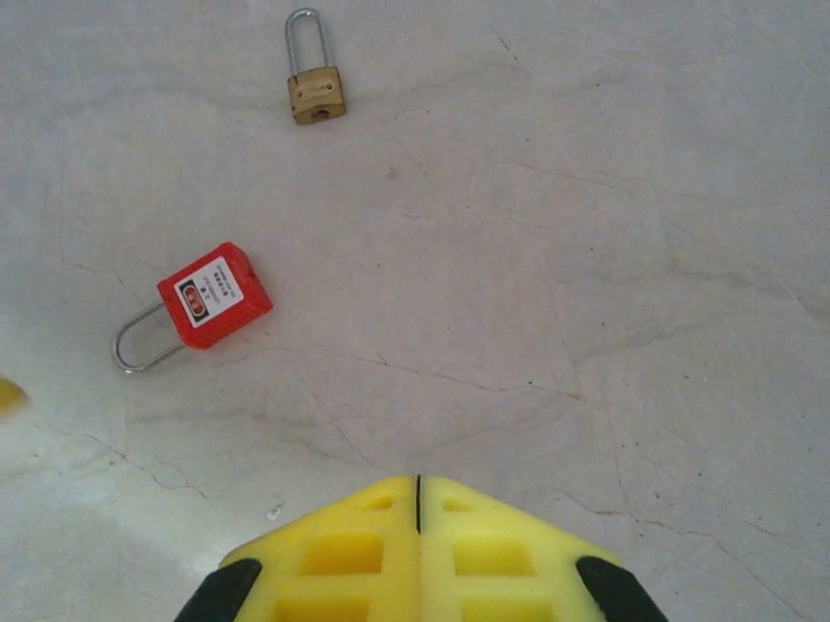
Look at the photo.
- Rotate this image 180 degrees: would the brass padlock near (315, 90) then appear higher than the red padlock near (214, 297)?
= no
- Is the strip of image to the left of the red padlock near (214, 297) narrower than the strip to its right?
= yes
